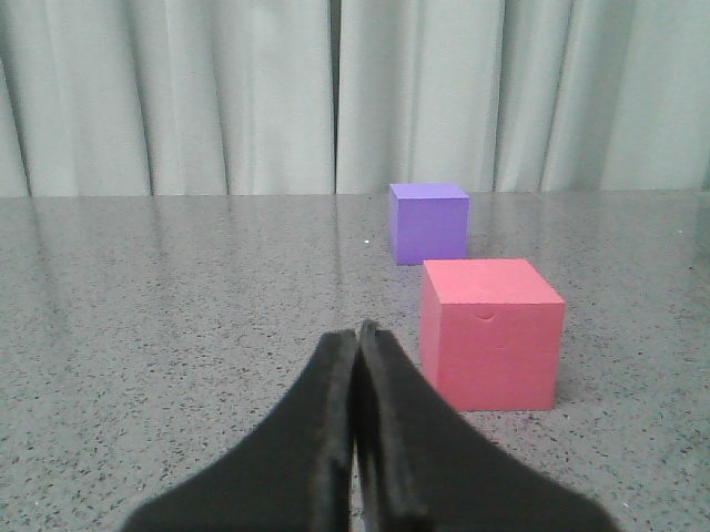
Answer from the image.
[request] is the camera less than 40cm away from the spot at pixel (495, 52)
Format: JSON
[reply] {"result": false}
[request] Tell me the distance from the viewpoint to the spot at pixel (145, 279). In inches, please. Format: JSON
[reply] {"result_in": 17.6}
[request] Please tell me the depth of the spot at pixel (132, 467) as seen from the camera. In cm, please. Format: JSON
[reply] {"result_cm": 24.2}
